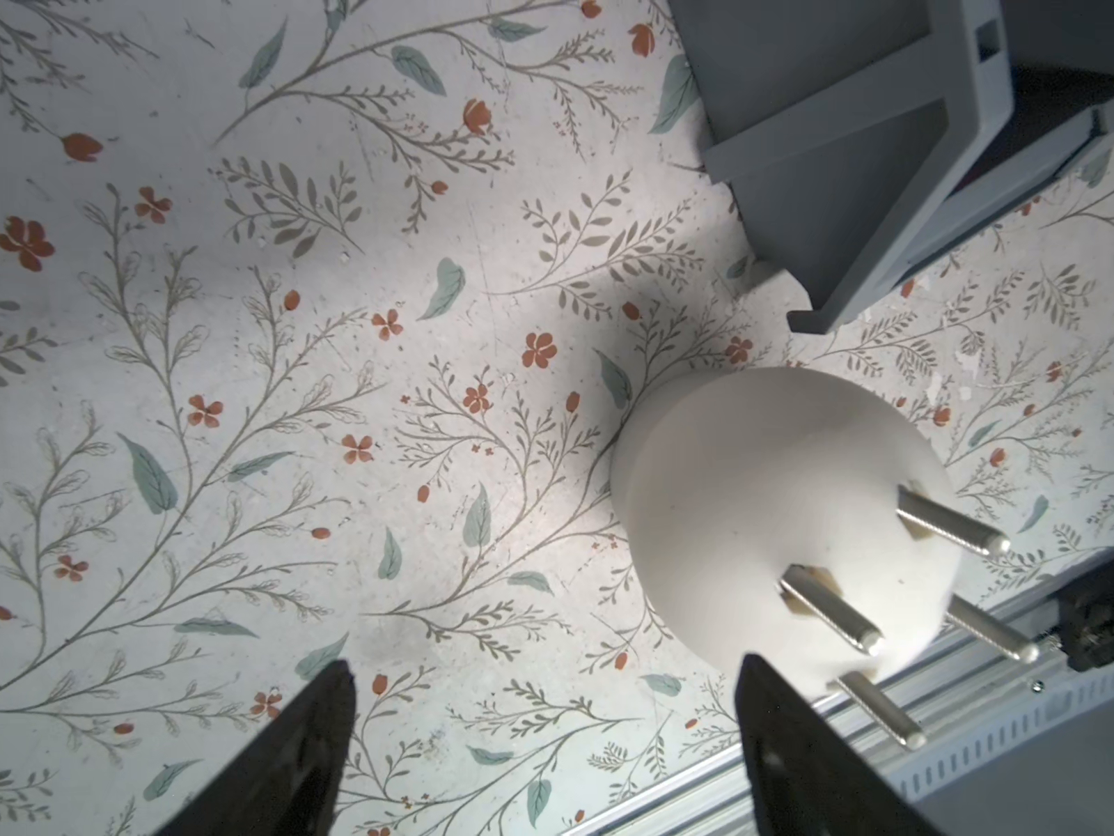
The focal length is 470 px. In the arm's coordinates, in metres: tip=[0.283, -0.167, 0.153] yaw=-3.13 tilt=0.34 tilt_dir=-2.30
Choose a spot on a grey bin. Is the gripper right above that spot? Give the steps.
Grey bin: at (897, 117)
Where the gripper would land: (471, 464)
Offset right in the image: about 0.117 m
Offset up in the image: about 0.120 m
Image right, in the arm's axes = (cos(yaw), sin(yaw)) = (cos(-3.13), sin(-3.13)) = (-1.000, -0.012)
Image up, in the arm's axes = (-sin(yaw), cos(yaw)) = (0.012, -1.000)
Move = offset right * image right + offset up * image up = 0.117 * (-1.000, -0.012) + 0.120 * (0.012, -1.000) = (-0.116, -0.121) m
Goal = tip + move = (0.283, -0.167) + (-0.116, -0.121) = (0.167, -0.288) m
Length of the move = sqrt((-0.116)^2 + (-0.121)^2) = 0.168 m
Lined up (within 0.02 m)? 0.168 >= 0.02, so no
